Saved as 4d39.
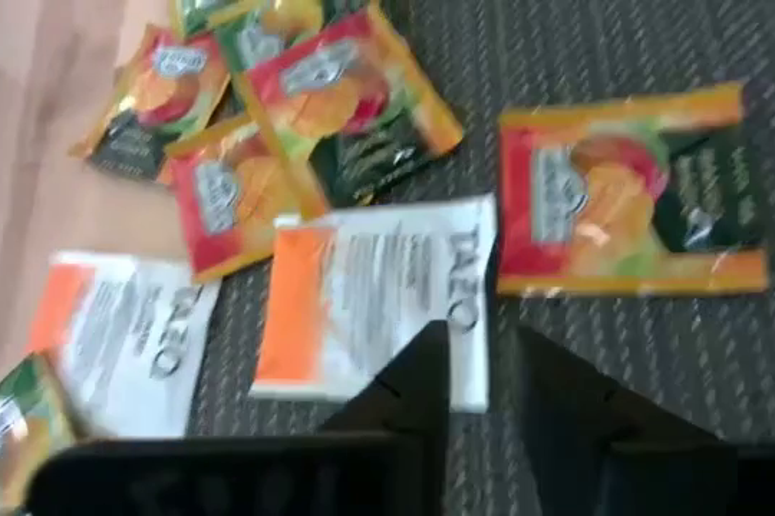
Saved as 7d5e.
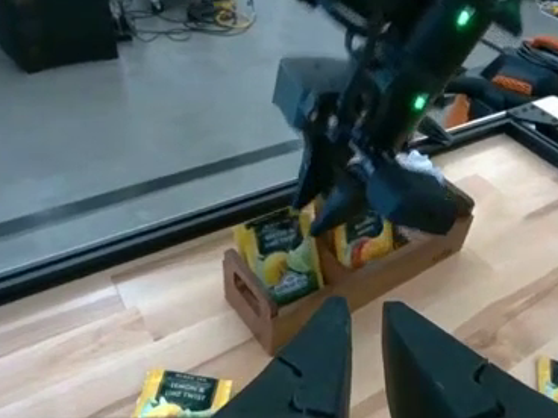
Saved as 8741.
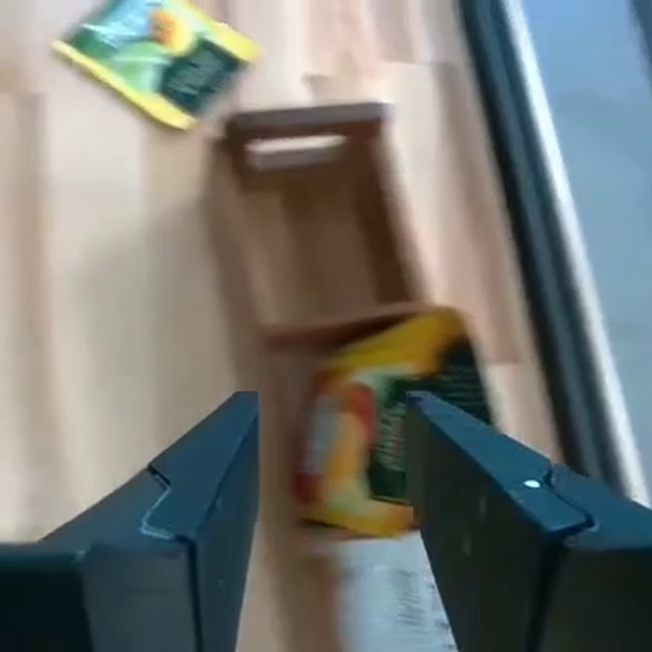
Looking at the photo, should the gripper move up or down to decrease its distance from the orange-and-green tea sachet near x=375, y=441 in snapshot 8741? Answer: down
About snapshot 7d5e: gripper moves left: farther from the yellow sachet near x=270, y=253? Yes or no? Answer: no
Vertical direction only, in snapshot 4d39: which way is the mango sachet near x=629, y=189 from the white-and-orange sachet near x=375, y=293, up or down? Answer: up
